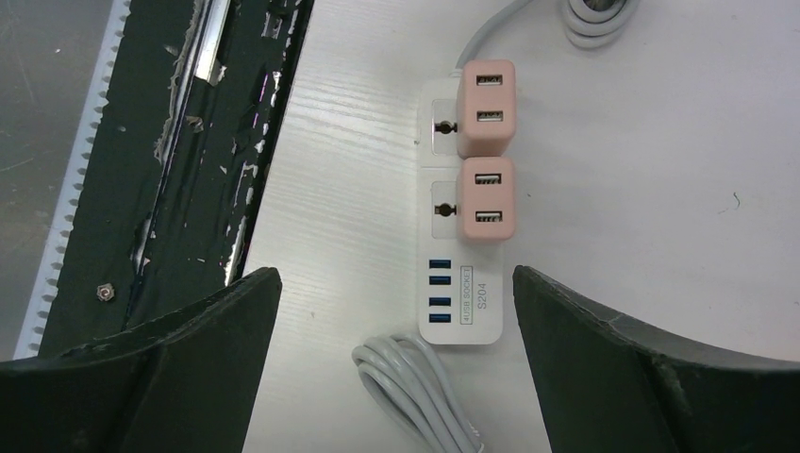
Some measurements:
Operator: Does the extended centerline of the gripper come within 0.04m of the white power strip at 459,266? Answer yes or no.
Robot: No
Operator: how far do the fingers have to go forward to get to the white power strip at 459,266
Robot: Approx. 0.051m
